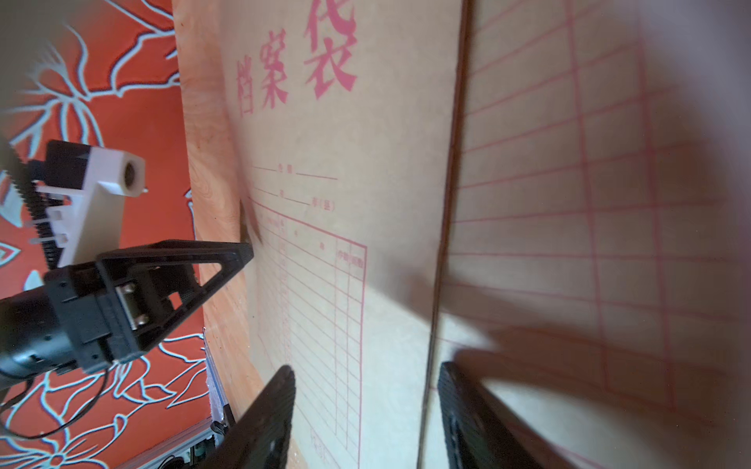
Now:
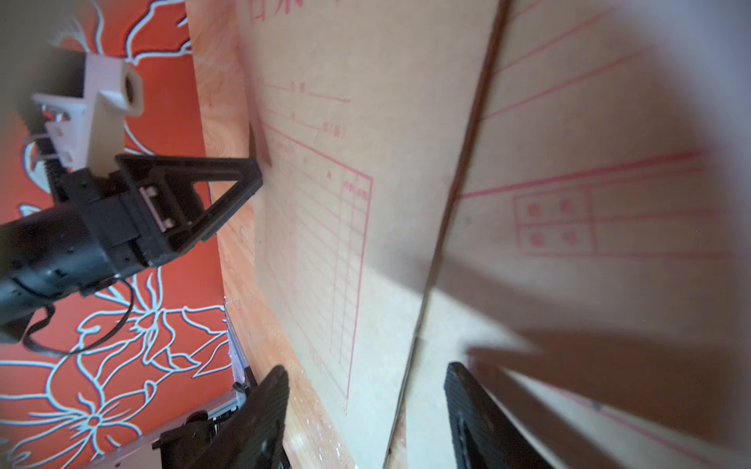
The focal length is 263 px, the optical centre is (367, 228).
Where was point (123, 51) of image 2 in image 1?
[108, 83]
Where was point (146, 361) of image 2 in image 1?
[117, 394]
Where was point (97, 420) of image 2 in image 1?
[61, 458]
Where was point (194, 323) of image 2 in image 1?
[171, 352]
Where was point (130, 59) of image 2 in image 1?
[115, 91]
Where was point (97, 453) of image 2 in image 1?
out of view
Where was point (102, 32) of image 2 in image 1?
[85, 65]
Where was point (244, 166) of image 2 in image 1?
[234, 252]
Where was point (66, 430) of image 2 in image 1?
out of view
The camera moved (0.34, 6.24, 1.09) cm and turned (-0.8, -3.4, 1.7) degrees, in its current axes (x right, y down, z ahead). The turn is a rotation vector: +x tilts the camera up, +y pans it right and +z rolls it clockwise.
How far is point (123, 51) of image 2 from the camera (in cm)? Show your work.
Same point in image 1: (108, 83)
Lens distortion: small, but non-square pixels can throw off triangulation
Depth ≈ 44.4 cm
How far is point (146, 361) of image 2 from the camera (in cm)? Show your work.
Same point in image 1: (117, 394)
Lens distortion: small, but non-square pixels can throw off triangulation
Depth ≈ 59.7 cm
